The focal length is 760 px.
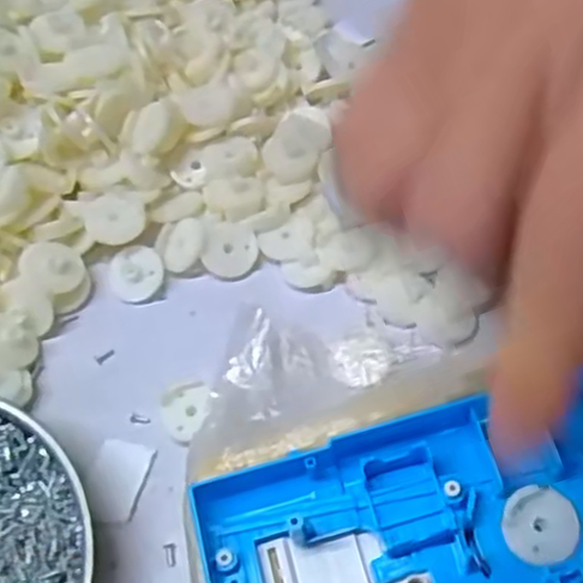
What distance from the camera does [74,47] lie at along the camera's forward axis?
347 mm

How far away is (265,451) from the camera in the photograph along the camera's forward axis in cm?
23.6

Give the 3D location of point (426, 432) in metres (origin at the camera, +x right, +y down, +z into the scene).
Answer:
(0.043, 0.045, 0.236)

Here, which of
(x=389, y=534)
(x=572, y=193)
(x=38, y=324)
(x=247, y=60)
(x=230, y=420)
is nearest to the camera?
(x=572, y=193)

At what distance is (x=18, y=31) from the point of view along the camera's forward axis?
354mm

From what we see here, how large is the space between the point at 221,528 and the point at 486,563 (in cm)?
7.9

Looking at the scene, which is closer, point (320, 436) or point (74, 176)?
point (320, 436)

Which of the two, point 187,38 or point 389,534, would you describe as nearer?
point 389,534

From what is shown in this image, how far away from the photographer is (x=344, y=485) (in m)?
0.232

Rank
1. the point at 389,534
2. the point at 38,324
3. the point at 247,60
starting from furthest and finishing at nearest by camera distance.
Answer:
1. the point at 247,60
2. the point at 38,324
3. the point at 389,534

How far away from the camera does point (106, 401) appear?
11.64 inches

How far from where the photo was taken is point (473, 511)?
0.733 ft

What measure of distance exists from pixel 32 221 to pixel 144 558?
5.52 inches

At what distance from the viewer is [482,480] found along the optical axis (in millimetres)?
227

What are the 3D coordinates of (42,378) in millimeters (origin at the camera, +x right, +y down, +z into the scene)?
(-94, 34, 304)

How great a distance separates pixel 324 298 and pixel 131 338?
0.078 m

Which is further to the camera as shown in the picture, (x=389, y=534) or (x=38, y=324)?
(x=38, y=324)

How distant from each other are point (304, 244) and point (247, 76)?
88 mm

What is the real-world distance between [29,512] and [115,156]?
149mm

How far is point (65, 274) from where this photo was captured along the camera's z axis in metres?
0.313

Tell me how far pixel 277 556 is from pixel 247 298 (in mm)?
115

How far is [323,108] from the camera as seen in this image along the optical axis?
355 mm

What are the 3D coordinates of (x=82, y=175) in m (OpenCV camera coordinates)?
(-0.086, -0.048, 0.335)
